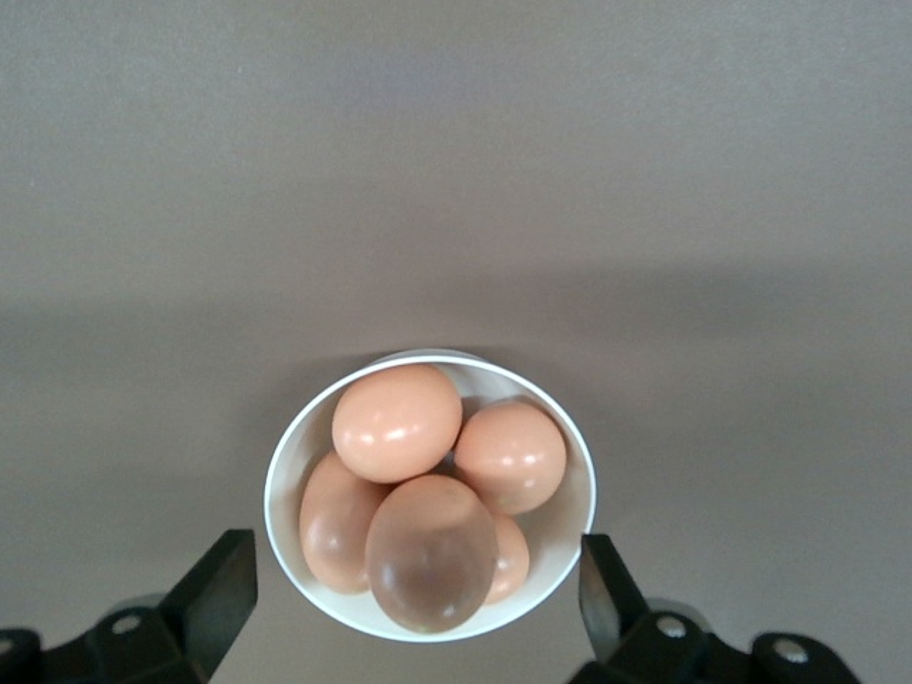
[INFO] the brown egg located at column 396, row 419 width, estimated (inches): 1.8
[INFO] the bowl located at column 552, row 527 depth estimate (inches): 8.3
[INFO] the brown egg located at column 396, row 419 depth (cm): 18.3
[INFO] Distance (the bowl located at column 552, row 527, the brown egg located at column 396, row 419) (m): 0.078
